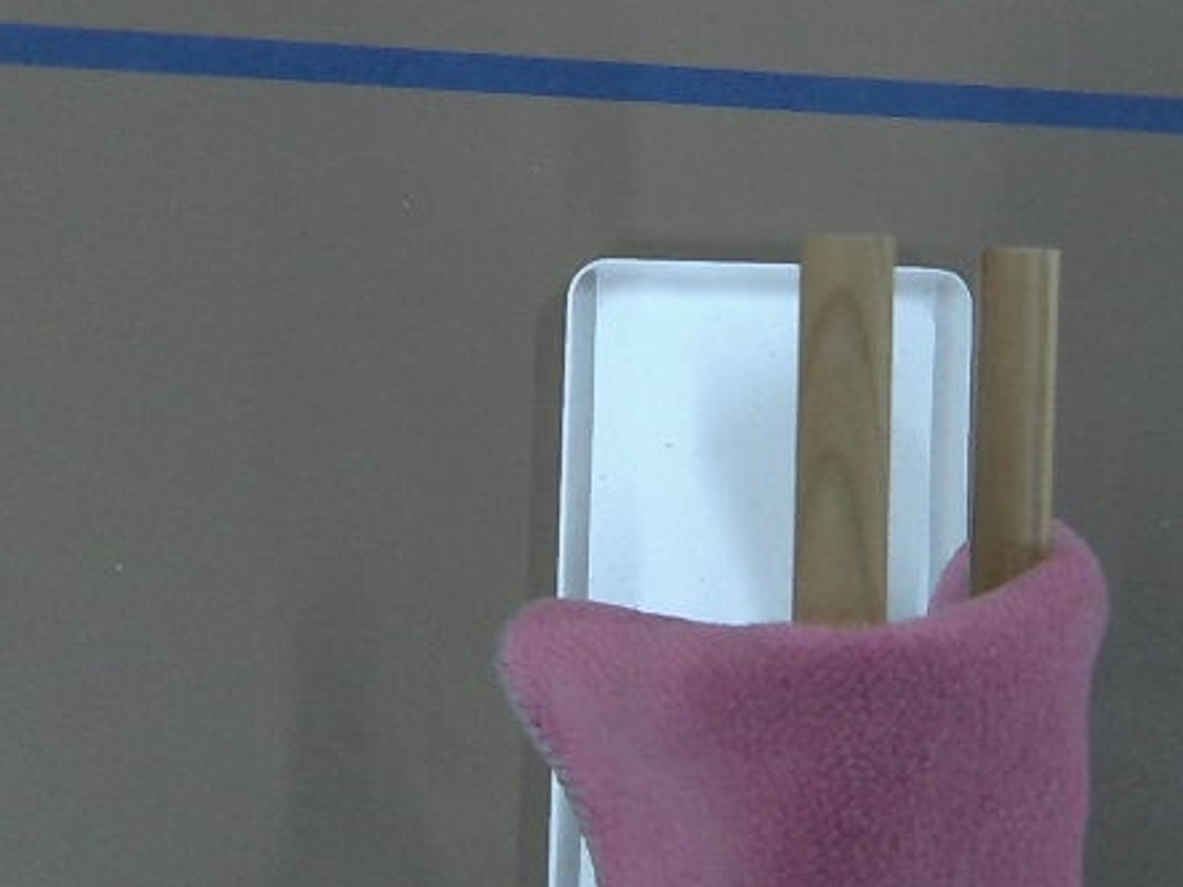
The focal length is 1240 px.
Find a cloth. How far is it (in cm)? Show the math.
Position in the image: (888, 771)
Opposite edges: (526, 721), (1088, 721)
Size in pixels = 1088 - 526 = 562 px
Actual size ≈ 8.2 cm
Distance from the camera = focal length × actual size / size in pixels = 1240 × 8.2 / 562 = 18.1 cm
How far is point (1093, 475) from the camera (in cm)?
34.1
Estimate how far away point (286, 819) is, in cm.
30.9
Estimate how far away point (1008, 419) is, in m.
0.226
